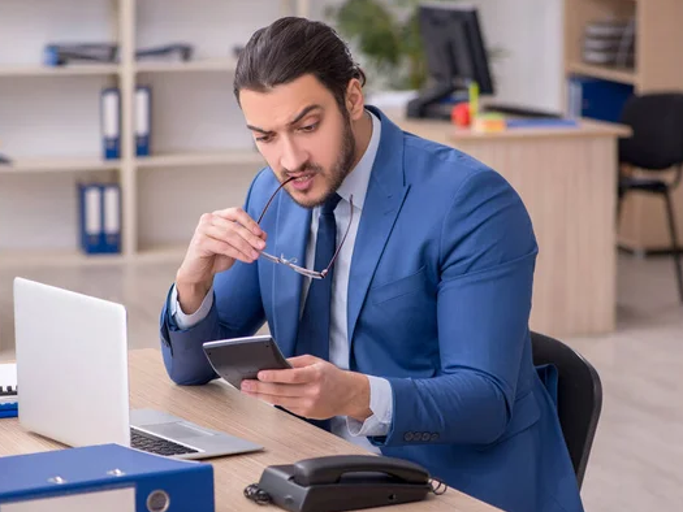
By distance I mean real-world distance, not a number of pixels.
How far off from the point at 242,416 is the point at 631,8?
19.6ft

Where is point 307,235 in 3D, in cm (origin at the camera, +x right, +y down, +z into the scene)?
(-6, -3, 224)

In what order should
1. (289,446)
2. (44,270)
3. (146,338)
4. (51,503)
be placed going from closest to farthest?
(51,503) → (289,446) → (146,338) → (44,270)

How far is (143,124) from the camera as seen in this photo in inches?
271

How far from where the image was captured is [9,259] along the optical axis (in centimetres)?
688

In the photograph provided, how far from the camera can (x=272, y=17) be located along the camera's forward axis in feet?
23.9

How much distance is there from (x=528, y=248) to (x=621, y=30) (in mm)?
5348

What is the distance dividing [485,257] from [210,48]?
538 centimetres

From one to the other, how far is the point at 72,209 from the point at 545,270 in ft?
9.19

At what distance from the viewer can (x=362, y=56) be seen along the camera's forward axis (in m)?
7.55

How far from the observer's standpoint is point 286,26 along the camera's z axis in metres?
2.10

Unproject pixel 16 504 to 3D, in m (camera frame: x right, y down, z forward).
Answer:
(-0.35, 0.27, 1.45)

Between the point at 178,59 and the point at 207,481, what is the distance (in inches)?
219

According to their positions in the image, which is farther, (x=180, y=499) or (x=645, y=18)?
(x=645, y=18)

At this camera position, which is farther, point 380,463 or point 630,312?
point 630,312

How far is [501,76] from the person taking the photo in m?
8.02

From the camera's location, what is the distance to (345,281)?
218 cm

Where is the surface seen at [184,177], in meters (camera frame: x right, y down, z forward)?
(-0.85, -0.42, 7.30)

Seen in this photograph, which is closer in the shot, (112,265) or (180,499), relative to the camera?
(180,499)

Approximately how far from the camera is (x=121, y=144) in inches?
271

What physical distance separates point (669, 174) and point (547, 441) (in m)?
5.12

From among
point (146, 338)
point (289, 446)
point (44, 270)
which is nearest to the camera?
point (289, 446)

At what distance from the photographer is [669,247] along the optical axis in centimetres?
702
